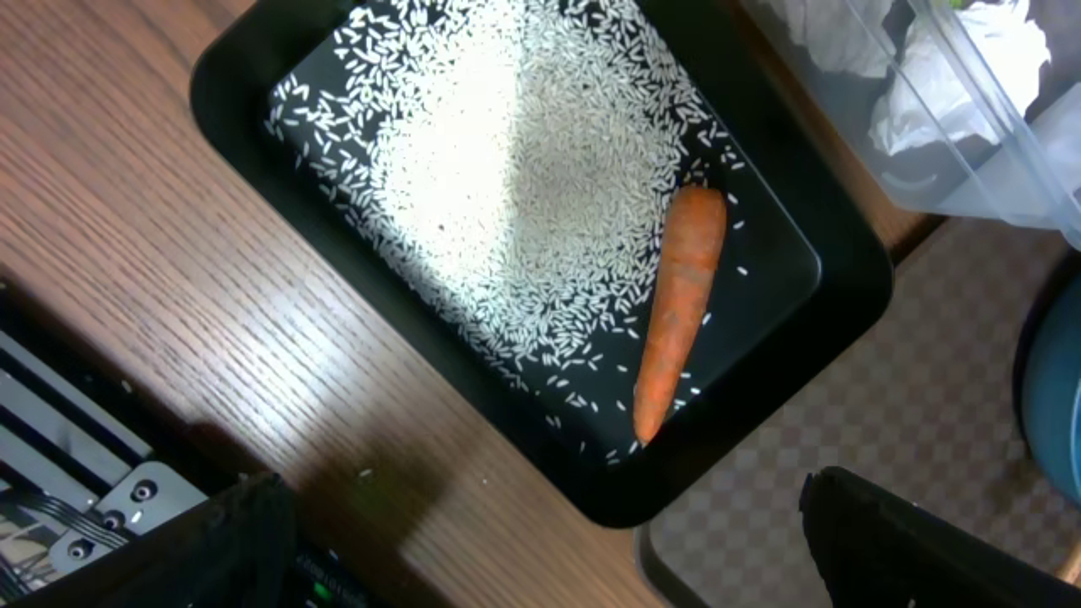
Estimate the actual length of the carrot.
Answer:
126 millimeters
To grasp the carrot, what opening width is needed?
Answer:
25 millimeters
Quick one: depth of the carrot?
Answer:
260 millimeters
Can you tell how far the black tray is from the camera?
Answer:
287 millimeters
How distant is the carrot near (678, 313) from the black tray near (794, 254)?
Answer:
79 millimeters
